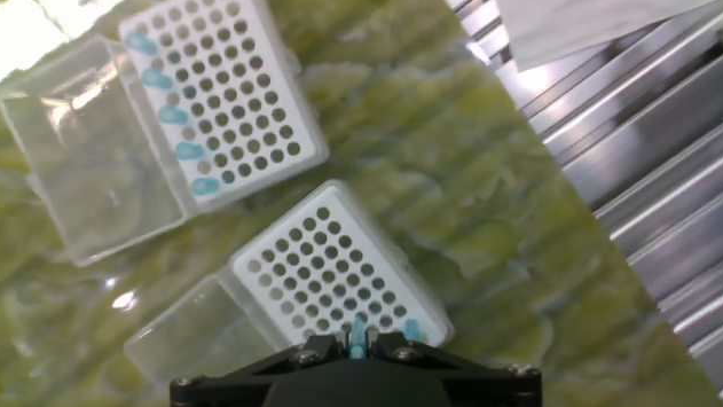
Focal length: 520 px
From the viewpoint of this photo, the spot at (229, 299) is 0.37 meters away.
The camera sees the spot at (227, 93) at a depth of 0.30 meters.
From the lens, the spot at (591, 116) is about 0.35 meters away.
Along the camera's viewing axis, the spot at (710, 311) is 0.36 meters out.
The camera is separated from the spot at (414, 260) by 0.36 meters.
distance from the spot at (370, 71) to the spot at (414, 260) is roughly 0.13 meters
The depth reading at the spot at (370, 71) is 0.35 meters.
